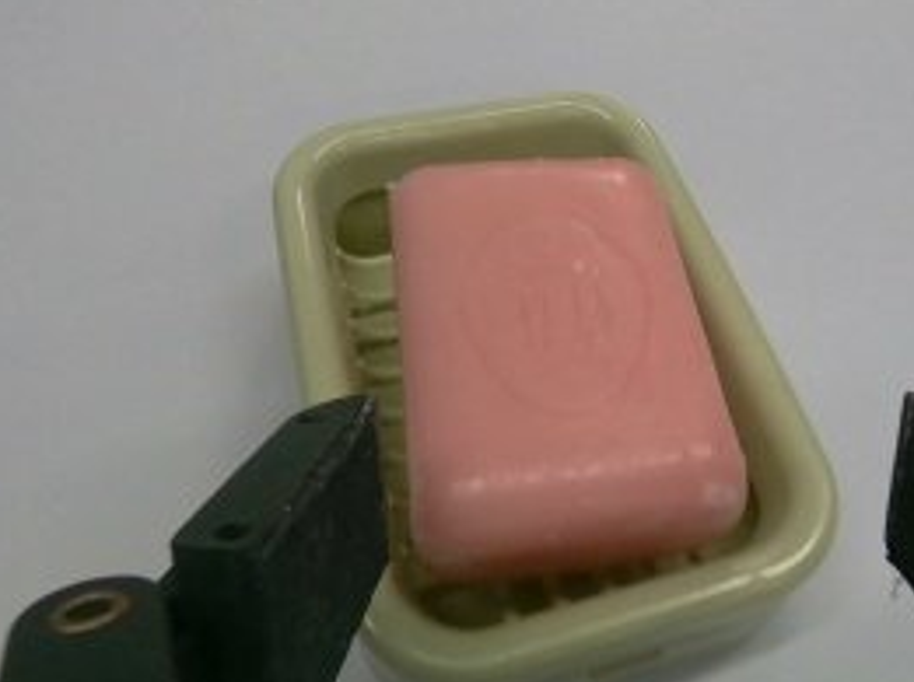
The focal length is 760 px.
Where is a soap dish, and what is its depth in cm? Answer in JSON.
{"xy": [499, 648], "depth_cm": 11.4}
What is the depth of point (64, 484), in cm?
15.4
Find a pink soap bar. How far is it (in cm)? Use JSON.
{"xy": [576, 456], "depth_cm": 11.7}
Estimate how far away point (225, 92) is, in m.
0.215
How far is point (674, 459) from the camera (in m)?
0.119
